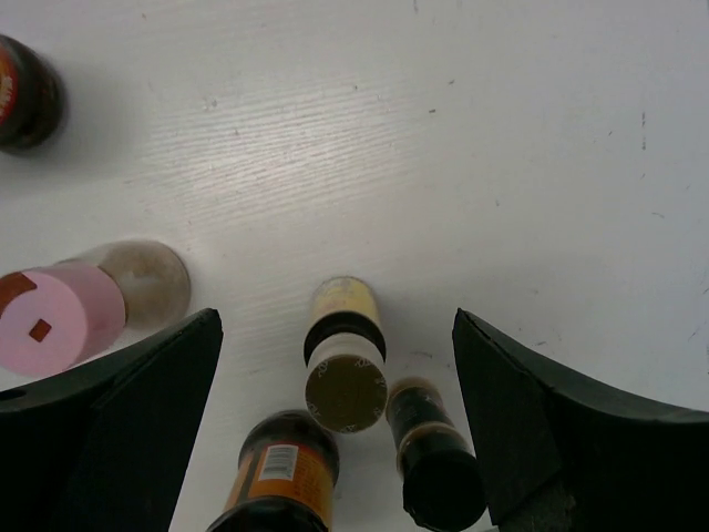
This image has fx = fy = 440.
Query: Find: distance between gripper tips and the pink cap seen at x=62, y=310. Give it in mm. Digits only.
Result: 121
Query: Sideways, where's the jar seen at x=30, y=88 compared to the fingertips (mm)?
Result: 177 left
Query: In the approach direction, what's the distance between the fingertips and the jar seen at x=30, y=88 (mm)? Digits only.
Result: 150
